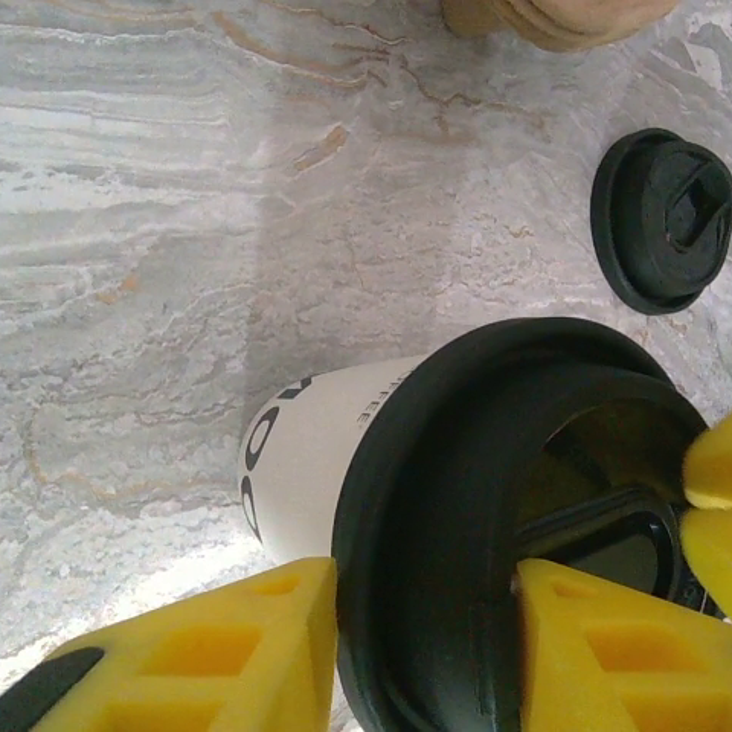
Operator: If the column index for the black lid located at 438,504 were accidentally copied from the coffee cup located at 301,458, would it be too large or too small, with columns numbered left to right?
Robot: too small
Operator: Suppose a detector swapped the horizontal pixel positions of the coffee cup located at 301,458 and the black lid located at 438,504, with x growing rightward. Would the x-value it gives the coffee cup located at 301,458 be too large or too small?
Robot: too large
